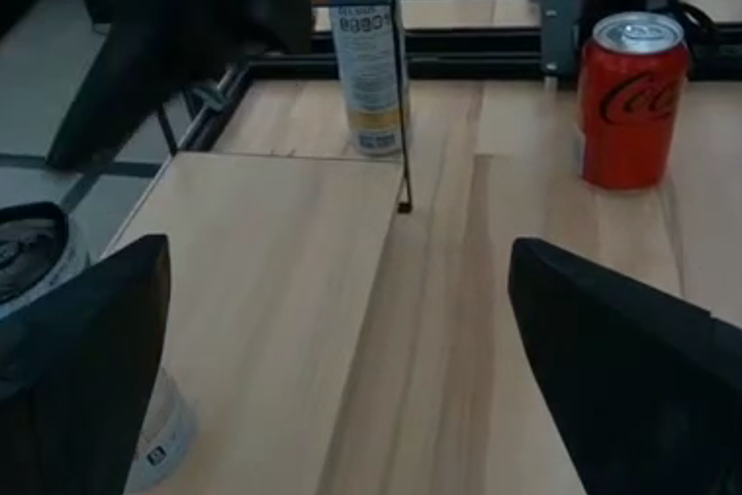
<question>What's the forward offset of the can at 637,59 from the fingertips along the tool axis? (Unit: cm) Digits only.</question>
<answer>31.0</answer>
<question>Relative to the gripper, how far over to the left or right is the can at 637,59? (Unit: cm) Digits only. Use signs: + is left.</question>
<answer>-20.7</answer>
